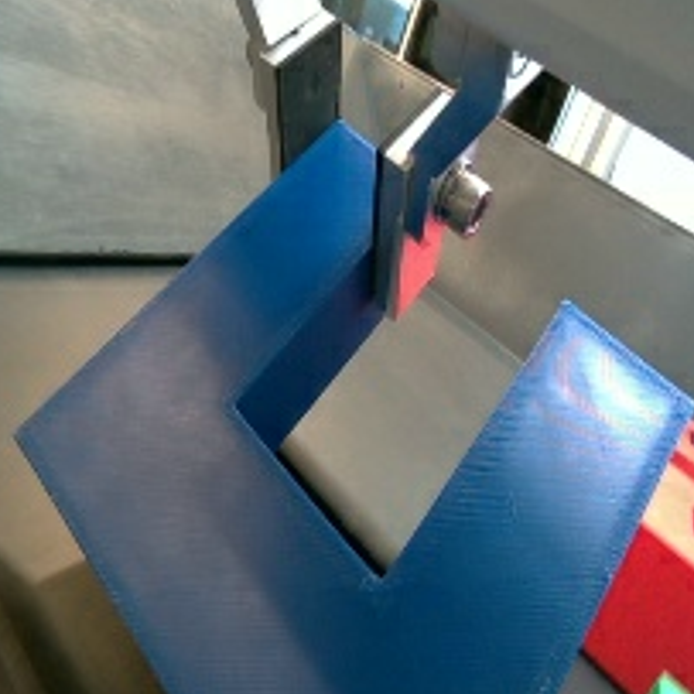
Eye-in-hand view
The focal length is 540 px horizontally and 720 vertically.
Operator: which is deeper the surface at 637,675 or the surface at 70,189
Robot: the surface at 70,189
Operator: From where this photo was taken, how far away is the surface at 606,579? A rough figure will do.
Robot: 14 centimetres
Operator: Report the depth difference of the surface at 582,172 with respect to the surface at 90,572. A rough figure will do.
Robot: 37 centimetres
